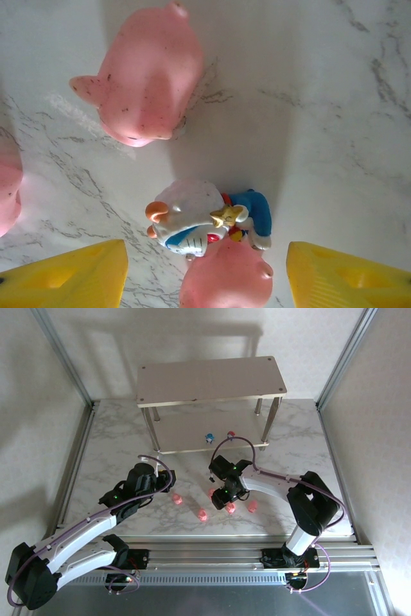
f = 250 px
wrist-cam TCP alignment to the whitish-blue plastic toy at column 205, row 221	0.0 inches left and 0.6 inches up
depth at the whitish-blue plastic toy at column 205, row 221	3.3 inches
